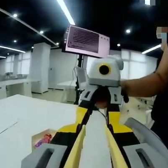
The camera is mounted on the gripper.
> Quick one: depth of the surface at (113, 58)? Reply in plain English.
The depth is 0.22 meters.
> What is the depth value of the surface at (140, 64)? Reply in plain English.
About 4.22 meters.
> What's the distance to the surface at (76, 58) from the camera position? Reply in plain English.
I'd estimate 4.60 meters.
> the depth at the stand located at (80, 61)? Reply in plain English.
About 1.08 meters.
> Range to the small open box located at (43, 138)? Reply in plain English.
Close to 0.32 meters.
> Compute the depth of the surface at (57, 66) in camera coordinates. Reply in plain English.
4.76 meters from the camera.
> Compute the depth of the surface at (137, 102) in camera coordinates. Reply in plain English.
The surface at (137, 102) sits about 3.17 meters away.
